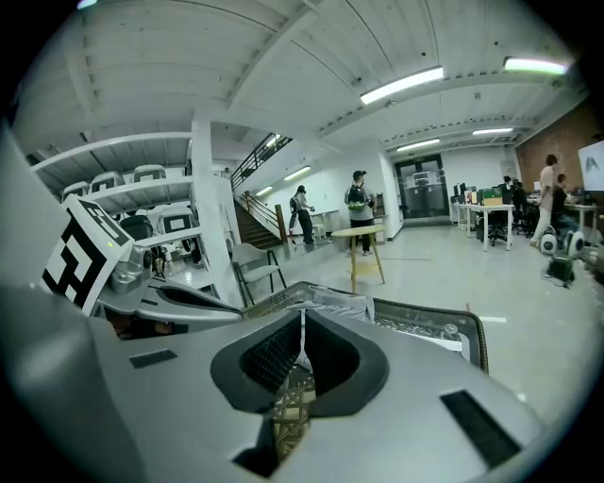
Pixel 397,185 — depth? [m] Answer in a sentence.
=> The photo places pixel 397,185 at a depth of 4.62m.
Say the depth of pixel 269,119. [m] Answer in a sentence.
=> The camera is separated from pixel 269,119 by 2.06m.
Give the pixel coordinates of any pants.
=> 336,303
